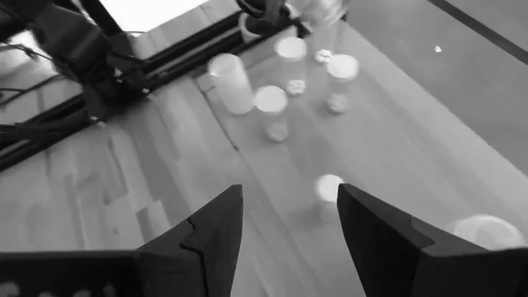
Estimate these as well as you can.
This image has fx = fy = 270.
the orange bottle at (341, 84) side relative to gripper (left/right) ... right
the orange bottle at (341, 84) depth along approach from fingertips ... 14.1 centimetres
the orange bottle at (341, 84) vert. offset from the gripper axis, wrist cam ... 2.7 centimetres up
